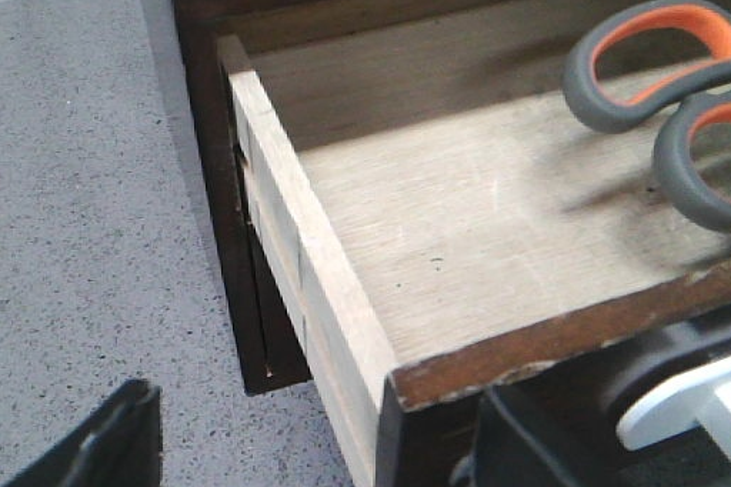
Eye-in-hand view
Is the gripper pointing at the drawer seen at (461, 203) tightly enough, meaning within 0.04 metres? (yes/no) no
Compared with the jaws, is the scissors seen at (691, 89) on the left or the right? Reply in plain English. Relative to my fingers, the scissors seen at (691, 89) are on my right.
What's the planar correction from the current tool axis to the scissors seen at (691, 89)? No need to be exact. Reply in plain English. To center the scissors seen at (691, 89) on the tool axis, the gripper moves 0.12 metres right and 0.04 metres up.
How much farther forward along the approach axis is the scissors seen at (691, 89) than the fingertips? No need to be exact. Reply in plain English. Along where the gripper points, the separation between its tips and the scissors seen at (691, 89) is 0.13 metres.
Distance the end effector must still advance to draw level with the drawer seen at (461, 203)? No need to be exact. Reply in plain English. The forward offset of the drawer seen at (461, 203) from the gripper's fingertips along the approach axis is 0.15 metres.
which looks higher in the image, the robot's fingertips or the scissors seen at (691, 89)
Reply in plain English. The scissors seen at (691, 89) is higher in the image.
